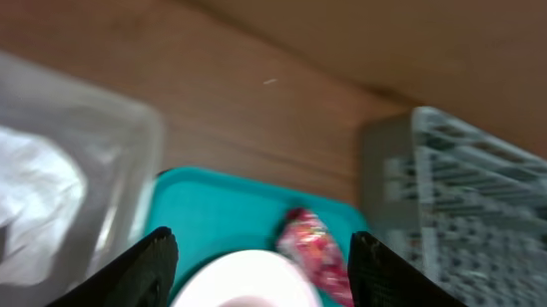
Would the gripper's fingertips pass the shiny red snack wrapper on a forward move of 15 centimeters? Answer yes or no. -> No
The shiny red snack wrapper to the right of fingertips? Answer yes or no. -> Yes
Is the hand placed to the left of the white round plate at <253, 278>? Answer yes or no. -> No
